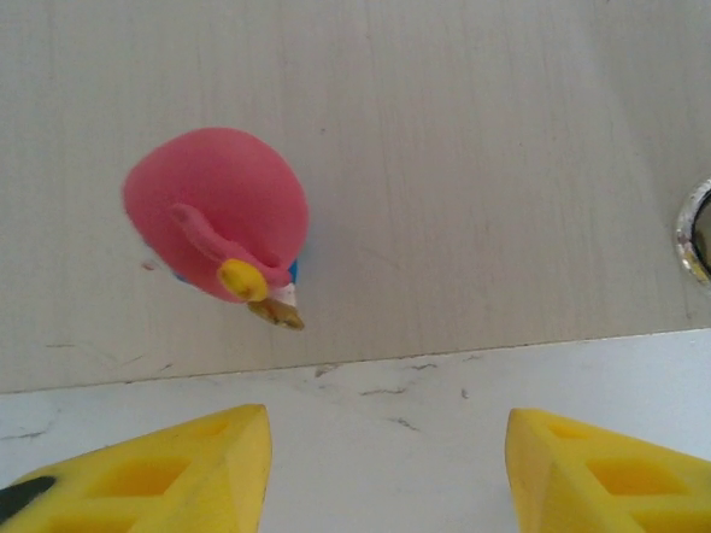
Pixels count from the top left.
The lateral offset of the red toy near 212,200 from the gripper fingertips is 2.6 centimetres to the left.
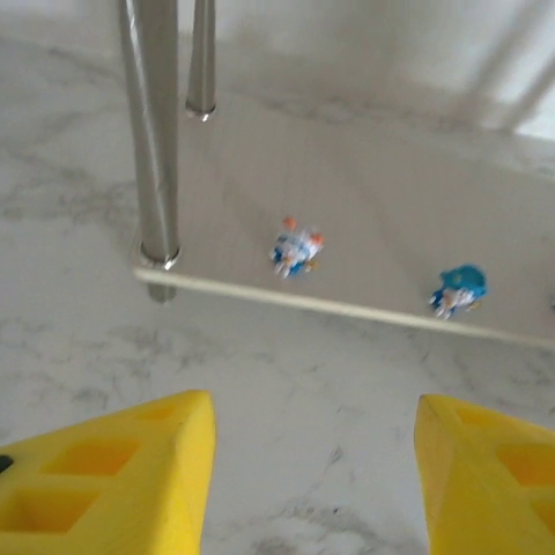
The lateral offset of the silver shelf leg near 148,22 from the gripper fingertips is 6.9 centimetres to the left.
